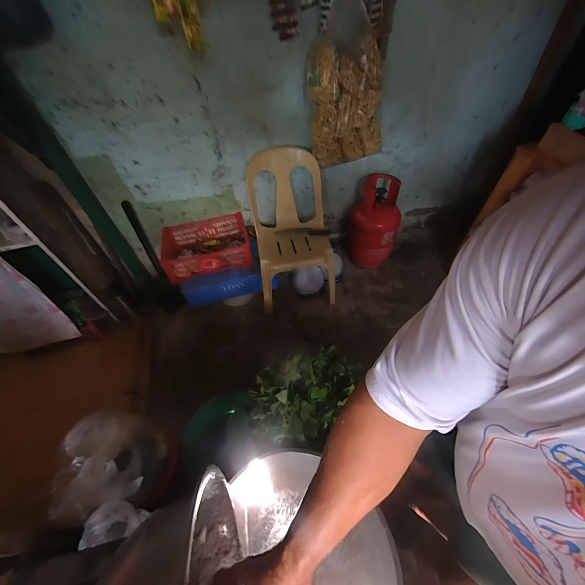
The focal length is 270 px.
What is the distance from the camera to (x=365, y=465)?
308 millimetres

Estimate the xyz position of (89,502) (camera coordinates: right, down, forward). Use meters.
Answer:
(-0.533, 0.550, 0.699)

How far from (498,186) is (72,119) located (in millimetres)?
1831

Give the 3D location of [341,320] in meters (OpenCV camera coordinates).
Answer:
(0.282, 0.163, 1.544)

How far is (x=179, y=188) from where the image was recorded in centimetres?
137.5

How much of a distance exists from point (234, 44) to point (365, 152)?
69.4cm

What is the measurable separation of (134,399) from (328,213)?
148.7 centimetres

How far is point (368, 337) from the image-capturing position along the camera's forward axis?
4.751ft

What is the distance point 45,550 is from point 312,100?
1.673 m

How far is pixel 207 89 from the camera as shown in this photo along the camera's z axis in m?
1.107

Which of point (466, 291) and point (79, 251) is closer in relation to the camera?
point (466, 291)

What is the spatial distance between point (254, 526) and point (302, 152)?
1.484 metres

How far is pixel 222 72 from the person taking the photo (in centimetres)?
107.0

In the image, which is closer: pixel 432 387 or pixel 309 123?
pixel 432 387

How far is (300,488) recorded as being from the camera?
29.90 inches

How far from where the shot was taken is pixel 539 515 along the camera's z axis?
0.226m

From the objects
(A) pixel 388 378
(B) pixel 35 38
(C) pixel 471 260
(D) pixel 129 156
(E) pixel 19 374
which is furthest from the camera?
(E) pixel 19 374

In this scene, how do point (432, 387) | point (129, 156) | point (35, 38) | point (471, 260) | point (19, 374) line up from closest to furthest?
point (471, 260)
point (432, 387)
point (35, 38)
point (129, 156)
point (19, 374)

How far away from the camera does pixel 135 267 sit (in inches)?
61.43

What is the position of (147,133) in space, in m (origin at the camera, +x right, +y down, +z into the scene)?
(-0.638, -0.702, 1.174)

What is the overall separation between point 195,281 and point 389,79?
121.7 centimetres

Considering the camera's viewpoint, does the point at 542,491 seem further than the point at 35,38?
No

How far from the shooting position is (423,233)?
6.345ft
